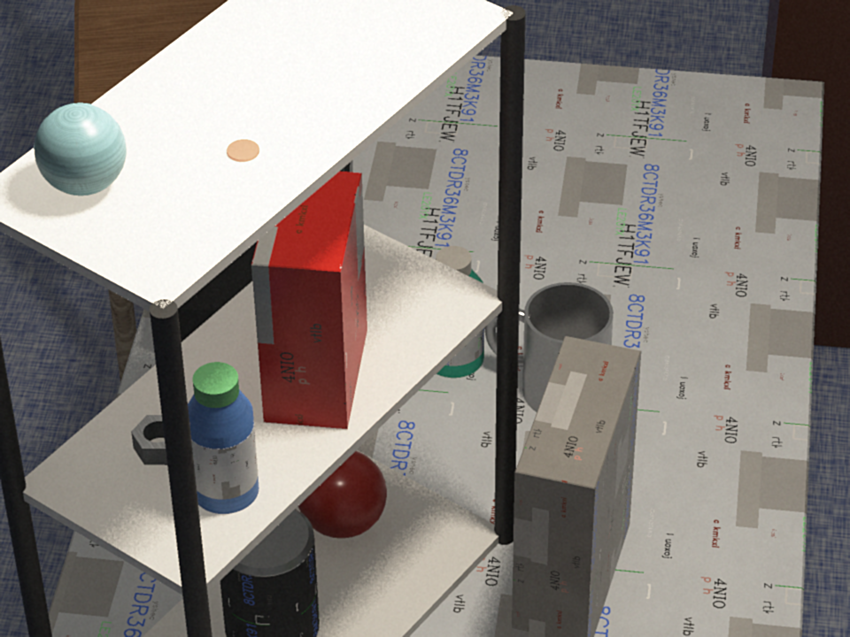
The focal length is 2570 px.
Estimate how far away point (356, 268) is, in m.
1.778
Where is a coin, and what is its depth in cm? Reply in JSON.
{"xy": [243, 150], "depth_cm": 161.3}
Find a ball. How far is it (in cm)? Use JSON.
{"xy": [80, 149], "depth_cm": 154.7}
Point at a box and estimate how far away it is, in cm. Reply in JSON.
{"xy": [575, 491], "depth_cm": 186.0}
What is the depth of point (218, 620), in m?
2.012
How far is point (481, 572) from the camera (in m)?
2.056
